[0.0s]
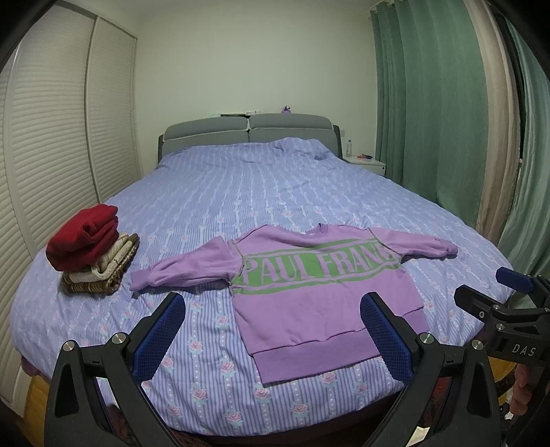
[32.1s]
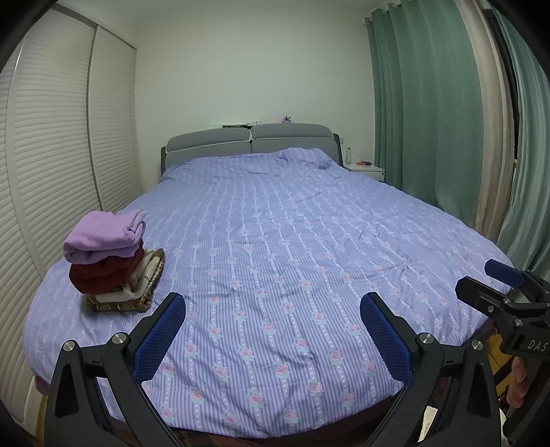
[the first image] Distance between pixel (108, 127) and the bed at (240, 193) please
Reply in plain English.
Just about 5.1 ft.
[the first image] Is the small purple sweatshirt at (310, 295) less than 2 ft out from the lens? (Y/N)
Y
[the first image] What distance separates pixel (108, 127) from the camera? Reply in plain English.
That's 4.0 ft.
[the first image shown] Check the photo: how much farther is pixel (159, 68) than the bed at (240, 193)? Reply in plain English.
It's 2.2 ft deeper.
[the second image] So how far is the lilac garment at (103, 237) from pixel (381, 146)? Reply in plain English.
approx 8.3 ft
